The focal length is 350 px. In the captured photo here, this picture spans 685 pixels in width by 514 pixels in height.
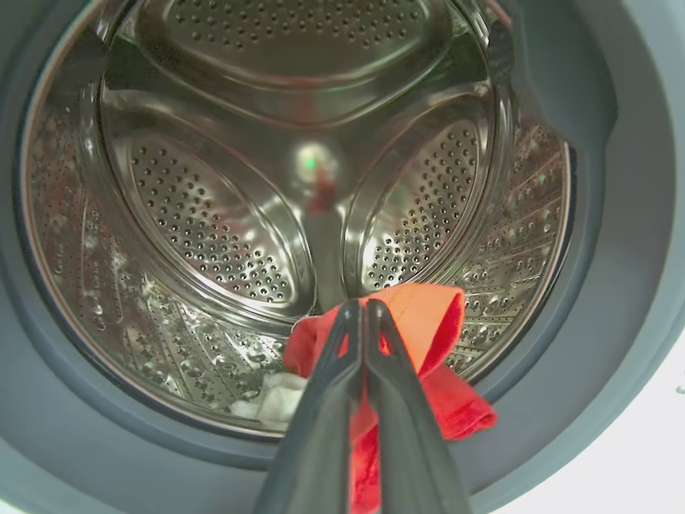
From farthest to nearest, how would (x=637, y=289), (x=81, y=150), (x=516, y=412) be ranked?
1. (x=81, y=150)
2. (x=516, y=412)
3. (x=637, y=289)

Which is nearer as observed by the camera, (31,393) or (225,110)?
(31,393)

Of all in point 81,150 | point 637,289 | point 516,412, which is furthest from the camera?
point 81,150

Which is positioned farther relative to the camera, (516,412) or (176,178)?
(176,178)

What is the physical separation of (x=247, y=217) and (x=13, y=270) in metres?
0.281

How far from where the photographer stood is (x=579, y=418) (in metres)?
0.157

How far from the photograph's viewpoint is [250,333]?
462mm

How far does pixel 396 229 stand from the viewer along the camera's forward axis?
469mm

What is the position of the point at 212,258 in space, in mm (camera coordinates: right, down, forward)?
(-167, 2, 471)

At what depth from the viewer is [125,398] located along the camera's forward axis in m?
0.230

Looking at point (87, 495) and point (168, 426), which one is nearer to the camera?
point (87, 495)

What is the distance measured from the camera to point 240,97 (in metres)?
0.407

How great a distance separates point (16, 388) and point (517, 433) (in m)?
0.258

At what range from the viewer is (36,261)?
0.208 meters

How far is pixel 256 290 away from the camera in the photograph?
49.4 cm

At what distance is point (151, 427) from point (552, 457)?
24.1 centimetres

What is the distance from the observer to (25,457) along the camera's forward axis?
15.3 cm

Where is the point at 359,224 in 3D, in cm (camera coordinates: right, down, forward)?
(2.4, -4.2, 45.8)

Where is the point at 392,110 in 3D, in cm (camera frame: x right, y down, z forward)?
(6.0, -17.2, 41.2)

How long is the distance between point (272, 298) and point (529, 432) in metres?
0.382

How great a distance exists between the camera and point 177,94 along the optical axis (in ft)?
1.323

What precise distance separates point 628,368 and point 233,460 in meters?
0.239

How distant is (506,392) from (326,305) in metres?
0.314
